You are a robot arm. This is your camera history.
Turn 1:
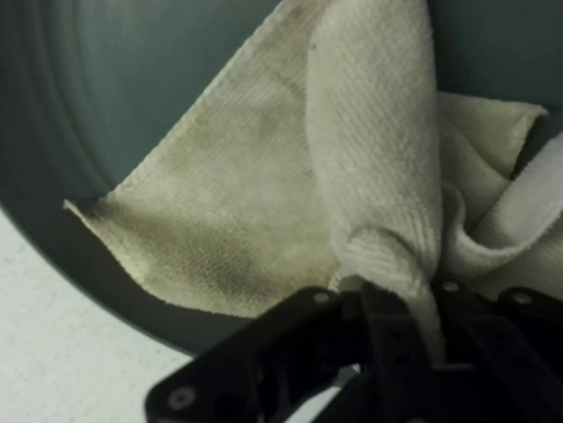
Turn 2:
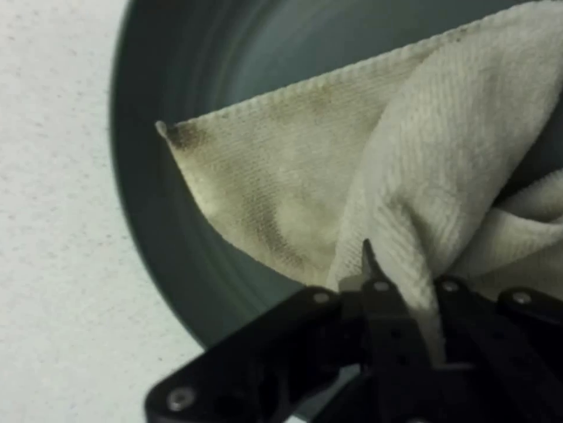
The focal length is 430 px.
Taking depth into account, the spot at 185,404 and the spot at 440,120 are four inches apart.
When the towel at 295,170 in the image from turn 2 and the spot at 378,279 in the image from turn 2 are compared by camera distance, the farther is the towel at 295,170 in the image from turn 2.
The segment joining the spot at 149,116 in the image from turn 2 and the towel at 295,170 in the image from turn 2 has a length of three inches.
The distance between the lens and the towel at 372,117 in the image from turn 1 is five inches.
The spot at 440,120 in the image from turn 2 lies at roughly six inches from the camera.
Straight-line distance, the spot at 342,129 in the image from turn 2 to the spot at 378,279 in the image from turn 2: three inches.
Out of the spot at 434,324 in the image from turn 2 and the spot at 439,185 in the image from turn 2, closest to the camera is the spot at 434,324 in the image from turn 2.
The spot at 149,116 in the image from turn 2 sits eight inches from the camera.
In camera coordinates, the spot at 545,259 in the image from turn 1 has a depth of six inches.
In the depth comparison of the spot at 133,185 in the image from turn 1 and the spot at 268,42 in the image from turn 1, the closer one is the spot at 268,42 in the image from turn 1.
